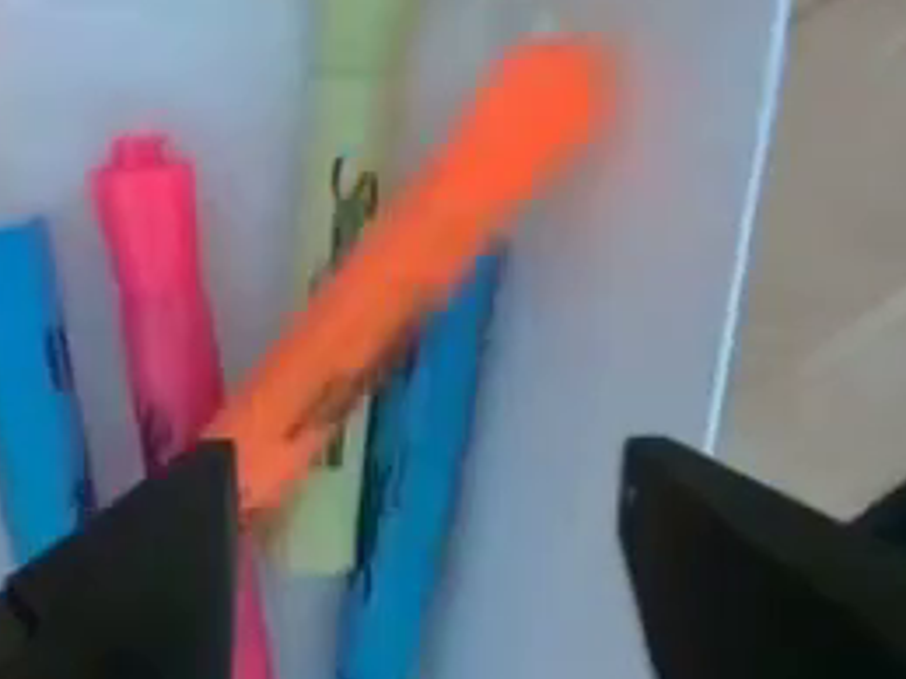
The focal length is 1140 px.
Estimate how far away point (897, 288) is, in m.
0.28
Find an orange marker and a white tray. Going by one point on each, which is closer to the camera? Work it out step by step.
Orange marker: pixel (414, 260), depth ≈ 19.6 cm
White tray: pixel (732, 22), depth ≈ 16.2 cm
Comparison: 16.2 < 19.6
Answer: white tray
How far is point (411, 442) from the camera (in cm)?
22.1
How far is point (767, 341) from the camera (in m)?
0.27
